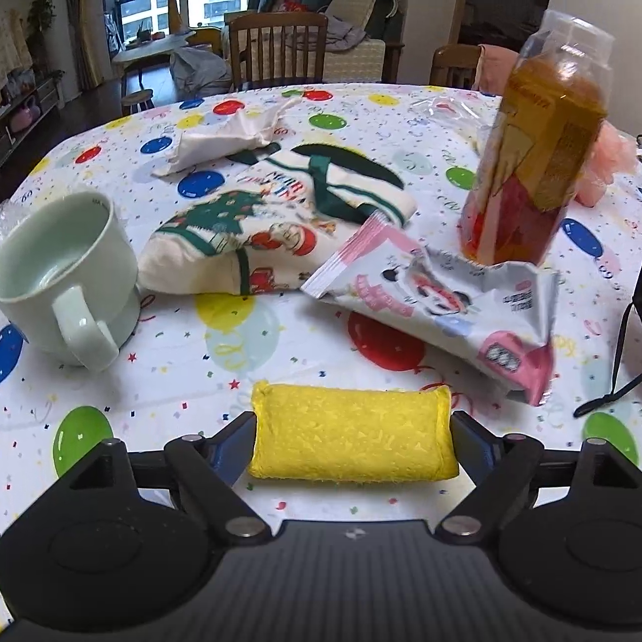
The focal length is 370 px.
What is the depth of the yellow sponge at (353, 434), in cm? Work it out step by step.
Physical size ≈ 3.6 cm
Endpoints: (352, 483), (354, 389)
Size in the image = √((354 - 352)² + (483 - 389)²) = 94 px
Depth = focal length · physical size / size in the image = 370 · 3.6 / 94 = 14.2 cm
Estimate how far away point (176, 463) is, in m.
0.08
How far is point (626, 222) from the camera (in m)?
0.33
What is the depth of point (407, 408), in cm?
13.8
